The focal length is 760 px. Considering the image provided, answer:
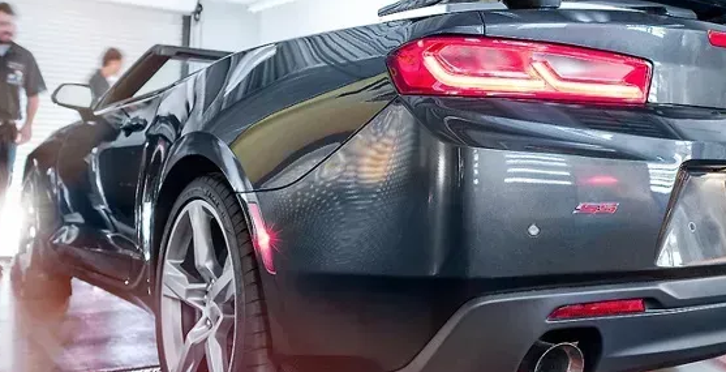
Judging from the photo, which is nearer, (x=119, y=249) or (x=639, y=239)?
(x=639, y=239)

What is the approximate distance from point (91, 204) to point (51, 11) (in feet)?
30.3

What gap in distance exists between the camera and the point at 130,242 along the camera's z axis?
2530 millimetres

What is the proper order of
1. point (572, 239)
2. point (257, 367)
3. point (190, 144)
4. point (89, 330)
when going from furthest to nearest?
point (89, 330)
point (190, 144)
point (257, 367)
point (572, 239)

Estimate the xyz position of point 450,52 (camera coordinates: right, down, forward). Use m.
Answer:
(0.16, -0.24, 1.39)

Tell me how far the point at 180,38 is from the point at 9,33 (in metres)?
7.18

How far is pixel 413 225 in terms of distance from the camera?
1321 millimetres

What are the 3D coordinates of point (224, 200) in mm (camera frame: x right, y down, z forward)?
(-320, 34, 1770)

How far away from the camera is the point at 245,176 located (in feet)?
5.52

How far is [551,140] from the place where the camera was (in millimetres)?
1334

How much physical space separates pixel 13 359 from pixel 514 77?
2333 mm

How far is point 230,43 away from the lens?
1261 cm

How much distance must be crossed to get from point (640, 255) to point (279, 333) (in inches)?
28.7

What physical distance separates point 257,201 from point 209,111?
1.48ft

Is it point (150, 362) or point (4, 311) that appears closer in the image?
point (150, 362)

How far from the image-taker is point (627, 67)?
1.46 metres

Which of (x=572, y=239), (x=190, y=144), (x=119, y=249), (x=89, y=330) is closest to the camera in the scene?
(x=572, y=239)

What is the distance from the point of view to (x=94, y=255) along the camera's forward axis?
290cm

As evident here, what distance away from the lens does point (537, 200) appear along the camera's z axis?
131 cm

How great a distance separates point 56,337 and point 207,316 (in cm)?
172

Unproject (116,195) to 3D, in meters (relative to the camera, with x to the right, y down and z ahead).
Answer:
(-0.86, 0.03, 2.69)

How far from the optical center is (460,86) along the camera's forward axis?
1367 millimetres

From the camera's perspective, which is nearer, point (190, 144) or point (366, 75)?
point (366, 75)
